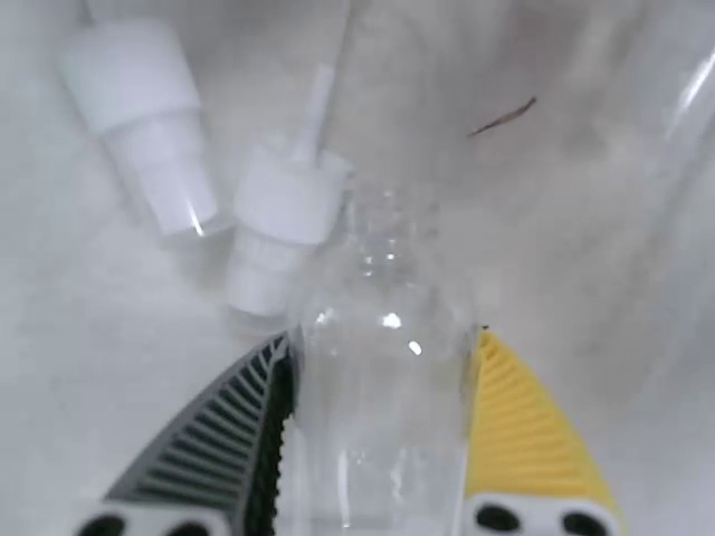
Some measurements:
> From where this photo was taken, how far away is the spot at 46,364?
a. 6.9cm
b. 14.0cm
b
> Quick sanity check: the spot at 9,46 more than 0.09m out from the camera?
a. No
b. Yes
b
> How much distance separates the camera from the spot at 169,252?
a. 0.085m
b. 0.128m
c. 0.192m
b
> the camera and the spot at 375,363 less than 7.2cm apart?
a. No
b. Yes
a
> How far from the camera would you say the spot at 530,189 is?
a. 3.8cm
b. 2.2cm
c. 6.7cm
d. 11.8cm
d
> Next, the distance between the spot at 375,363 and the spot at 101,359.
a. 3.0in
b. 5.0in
a
